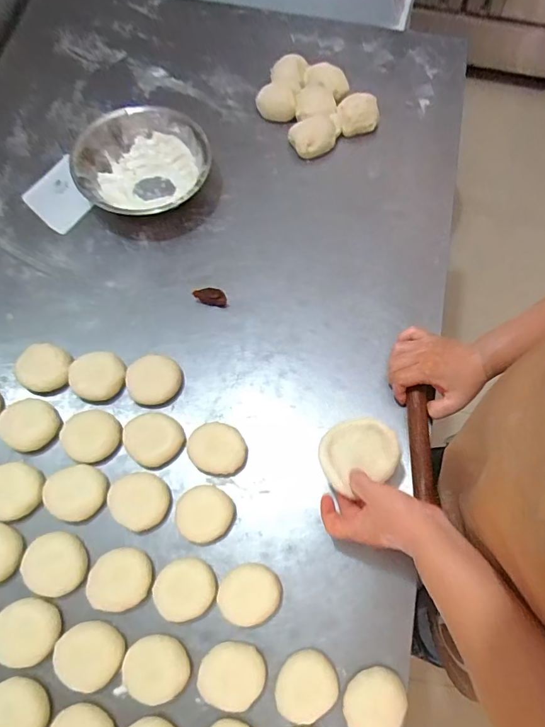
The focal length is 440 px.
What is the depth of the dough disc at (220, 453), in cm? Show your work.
Edges: (186, 449), (247, 449)
Actual size ~ 7.8 cm
Apparent size = 247 - 186 = 61 px
Distance from the camera = focal length * actual size / apparent size = 440 * 7.8 / 61 = 56.3 cm
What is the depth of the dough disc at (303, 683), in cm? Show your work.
Edges: (306, 649), (305, 726)
Actual size ~ 8.4 cm
Apparent size = sqrt((306 - 305)**2 + (726 - 649)**2) = 77 px
Distance from the camera = focal length * actual size / apparent size = 440 * 8.4 / 77 = 48.0 cm
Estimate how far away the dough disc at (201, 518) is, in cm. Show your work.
Edges: (175, 515), (235, 515)
Actual size ~ 7.3 cm
Apparent size = 235 - 175 = 60 px
Distance from the camera = focal length * actual size / apparent size = 440 * 7.3 / 60 = 53.5 cm
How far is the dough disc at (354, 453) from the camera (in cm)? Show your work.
Edges: (318, 457), (400, 457)
Actual size ~ 9.6 cm
Apparent size = 400 - 318 = 82 px
Distance from the camera = focal length * actual size / apparent size = 440 * 9.6 / 82 = 51.5 cm
